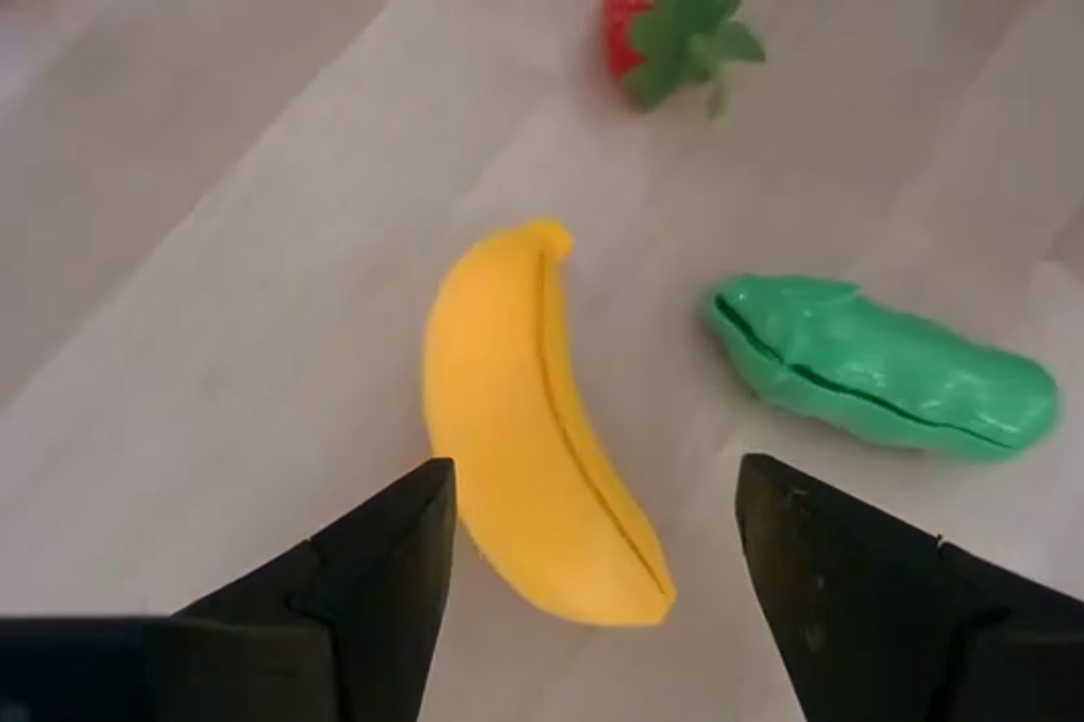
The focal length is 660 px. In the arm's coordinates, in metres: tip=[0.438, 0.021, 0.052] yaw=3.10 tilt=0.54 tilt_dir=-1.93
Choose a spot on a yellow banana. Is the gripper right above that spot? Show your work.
Yellow banana: at (535, 436)
Spot straight below the gripper: (557, 486)
Gap right in the picture ≈ -0.004 m
Gap up in the picture ≈ 0.010 m
Picture right, in the arm's axes = (cos(yaw), sin(yaw)) = (cos(3.10), sin(3.10)) = (-0.999, 0.042)
Picture up, in the arm's axes = (-sin(yaw), cos(yaw)) = (-0.042, -0.999)
Move = gap right × picture right + gap up × picture up = -0.004 × (-0.999, 0.042) + 0.010 × (-0.042, -0.999) = (0.004, -0.010) m
Goal = tip + move = (0.438, 0.021) + (0.004, -0.010) = (0.442, 0.011) m
Length of the move = √(0.004² + (-0.010)²) = 0.011 m
Lined up (within 0.02 m)? 0.011 < 0.02, so yes
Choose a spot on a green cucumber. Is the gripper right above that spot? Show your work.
Green cucumber: at (881, 367)
Spot straight below the gripper: (557, 486)
Gap right in the picture ≈ 0.076 m
Gap up in the picture ≈ 0.026 m
Picture right, in the arm's axes = (cos(yaw), sin(yaw)) = (cos(3.10), sin(3.10)) = (-0.999, 0.042)
Picture up, in the arm's axes = (-sin(yaw), cos(yaw)) = (-0.042, -0.999)
Move = gap right × picture right + gap up × picture up = 0.076 × (-0.999, 0.042) + 0.026 × (-0.042, -0.999) = (-0.077, -0.023) m
Goal = tip + move = (0.438, 0.021) + (-0.077, -0.023) = (0.361, -0.002) m
Length of the move = √((-0.077)² + (-0.023)²) = 0.080 m
Lined up (within 0.02 m)? 0.080 ≥ 0.02, so no
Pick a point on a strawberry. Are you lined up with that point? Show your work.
Strawberry: at (678, 39)
Spot straight below the gripper: (557, 486)
Gap right in the picture ≈ 0.031 m
Gap up in the picture ≈ 0.102 m
Picture right, in the arm's axes = (cos(yaw), sin(yaw)) = (cos(3.10), sin(3.10)) = (-0.999, 0.042)
Picture up, in the arm's axes = (-sin(yaw), cos(yaw)) = (-0.042, -0.999)
Move = gap right × picture right + gap up × picture up = 0.031 × (-0.999, 0.042) + 0.102 × (-0.042, -0.999) = (-0.035, -0.101) m
Goal = tip + move = (0.438, 0.021) + (-0.035, -0.101) = (0.403, -0.080) m
Length of the move = √((-0.035)² + (-0.101)²) = 0.107 m
Lined up (within 0.02 m)? 0.107 ≥ 0.02, so no
